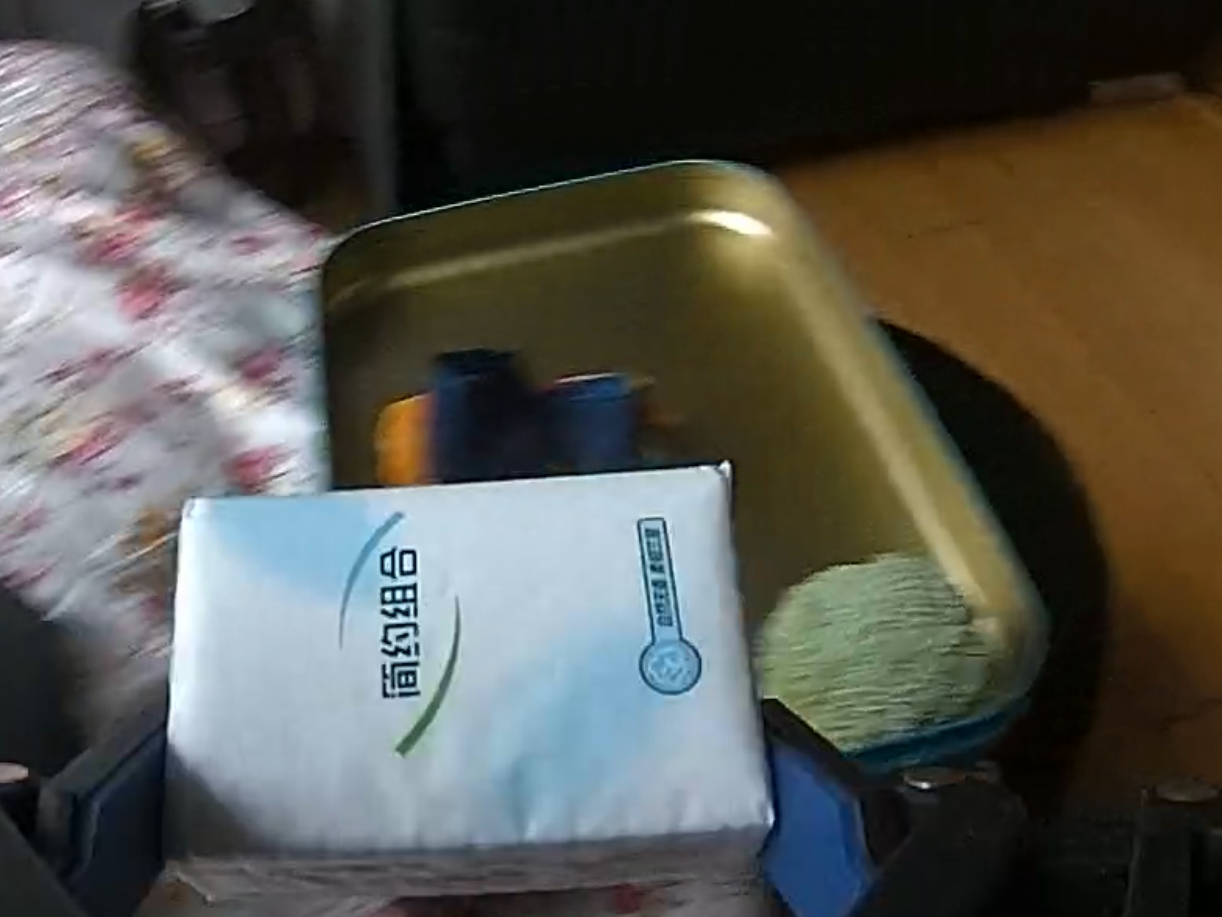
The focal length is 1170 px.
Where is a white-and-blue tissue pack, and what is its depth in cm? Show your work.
Pixel: (465, 658)
Endpoints: (169, 710), (750, 670)
Apparent span = sqrt((750 - 169)^2 + (710 - 670)^2) = 582 px
Actual span: about 6.9 cm
Distance = focal length * actual span / apparent span = 1170 * 6.9 / 582 = 13.9 cm
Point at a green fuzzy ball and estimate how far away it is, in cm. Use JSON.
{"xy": [870, 651], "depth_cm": 28.9}
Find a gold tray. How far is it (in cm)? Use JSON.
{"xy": [691, 253], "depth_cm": 49.1}
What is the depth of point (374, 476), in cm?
42.0
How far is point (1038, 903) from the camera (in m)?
0.086
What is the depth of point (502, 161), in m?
1.097
